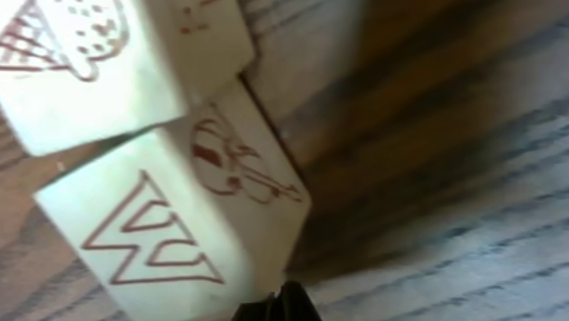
Prompt: Which is farther away in this picture, point x=300, y=20 or point x=7, y=2?
Response: Of the two, point x=300, y=20 and point x=7, y=2, the farther is point x=300, y=20.

Prompt: Is it point x=310, y=234 or point x=165, y=307 that's closer to the camera?
Response: Out of point x=310, y=234 and point x=165, y=307, closest to the camera is point x=165, y=307.

Prompt: What is the direct line distance between point x=165, y=307 and point x=310, y=234? Round it.
Response: The distance from point x=165, y=307 to point x=310, y=234 is 4 centimetres.

Prompt: For this image, determine the depth of point x=559, y=64. Round it.
Response: The depth at point x=559, y=64 is 7 centimetres.

Prompt: How much distance lies between point x=300, y=20 and point x=473, y=275, point to point? Round it.
Response: A straight line from point x=300, y=20 to point x=473, y=275 would be 6 centimetres long.

Prompt: Point x=473, y=275: less than 5 centimetres from camera?
Response: no

Prompt: Judging from the image, how far is point x=7, y=2 from point x=380, y=78? Round it.
Response: As the crow flies, point x=7, y=2 to point x=380, y=78 is 6 centimetres.

